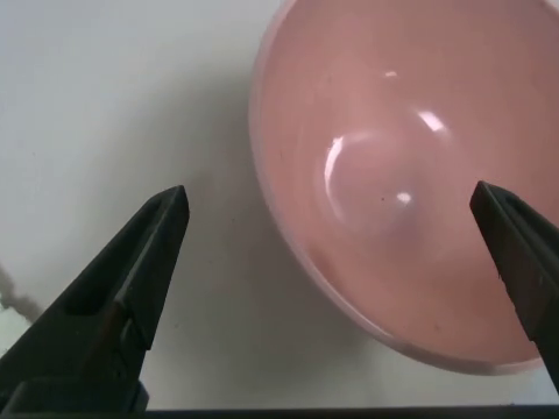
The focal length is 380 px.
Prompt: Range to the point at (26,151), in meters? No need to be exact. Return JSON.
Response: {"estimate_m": 0.17}

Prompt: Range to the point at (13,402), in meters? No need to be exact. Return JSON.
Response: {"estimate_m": 0.06}

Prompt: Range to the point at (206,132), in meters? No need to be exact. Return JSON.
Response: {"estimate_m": 0.19}

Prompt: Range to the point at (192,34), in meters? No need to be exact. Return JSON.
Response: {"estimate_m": 0.20}

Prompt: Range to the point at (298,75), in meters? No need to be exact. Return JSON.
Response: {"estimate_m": 0.15}

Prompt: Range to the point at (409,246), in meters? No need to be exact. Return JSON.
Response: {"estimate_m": 0.18}

